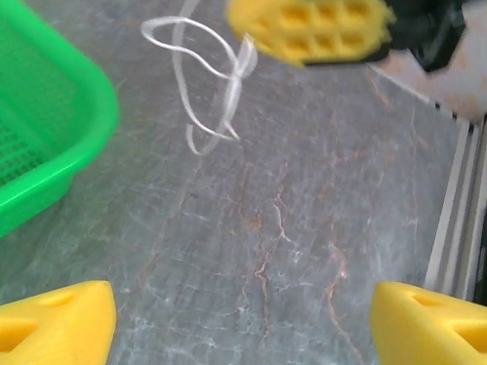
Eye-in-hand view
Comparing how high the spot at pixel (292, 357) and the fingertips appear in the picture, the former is lower.
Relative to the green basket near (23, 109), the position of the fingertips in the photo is lower.
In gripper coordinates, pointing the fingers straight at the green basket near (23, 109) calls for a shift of 0.20 m left and 0.04 m down.
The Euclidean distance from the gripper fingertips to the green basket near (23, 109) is 0.32 m.
